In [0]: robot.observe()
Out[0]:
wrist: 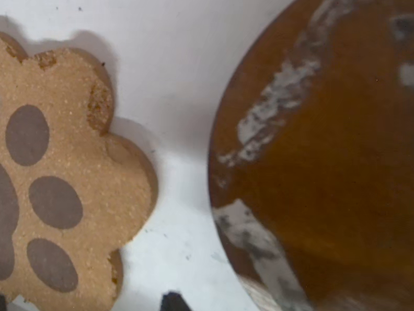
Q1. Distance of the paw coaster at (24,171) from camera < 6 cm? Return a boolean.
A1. False

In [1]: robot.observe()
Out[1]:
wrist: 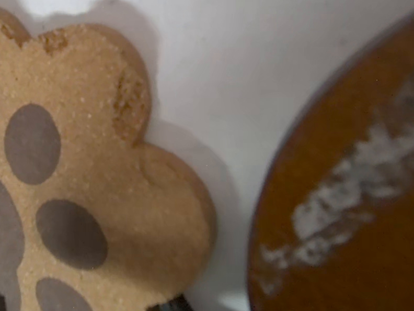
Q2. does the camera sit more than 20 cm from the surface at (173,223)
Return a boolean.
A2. False

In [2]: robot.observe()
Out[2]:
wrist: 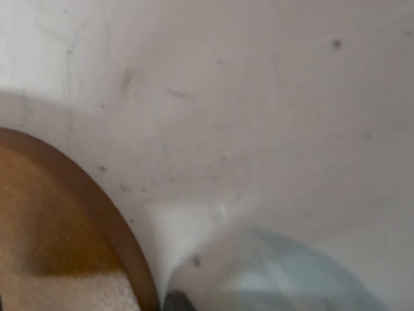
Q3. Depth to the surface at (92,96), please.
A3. From the lens, the surface at (92,96) is about 9.1 cm away.

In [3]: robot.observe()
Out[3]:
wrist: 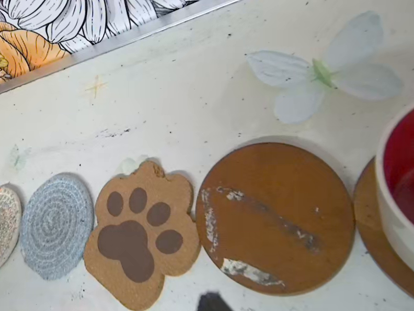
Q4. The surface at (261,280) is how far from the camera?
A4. The camera is separated from the surface at (261,280) by 29.2 cm.

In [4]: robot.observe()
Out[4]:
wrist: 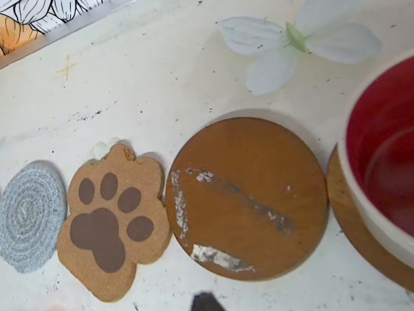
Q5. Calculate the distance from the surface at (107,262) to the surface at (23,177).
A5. As the crow flies, the surface at (107,262) to the surface at (23,177) is 15.1 cm.

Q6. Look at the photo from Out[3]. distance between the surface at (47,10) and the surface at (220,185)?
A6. The distance from the surface at (47,10) to the surface at (220,185) is 32.6 cm.

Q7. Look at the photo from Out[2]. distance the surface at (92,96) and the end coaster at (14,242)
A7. Between the surface at (92,96) and the end coaster at (14,242), the distance is 4.7 cm.

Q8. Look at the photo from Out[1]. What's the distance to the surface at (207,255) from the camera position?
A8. The z-distance from the camera to the surface at (207,255) is 9.0 cm.

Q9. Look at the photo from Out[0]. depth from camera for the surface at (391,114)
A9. The estimated depth of the surface at (391,114) from the camera is 9.8 cm.

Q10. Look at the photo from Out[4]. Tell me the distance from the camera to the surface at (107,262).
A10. Measured from the camera, the surface at (107,262) is 30.3 cm away.

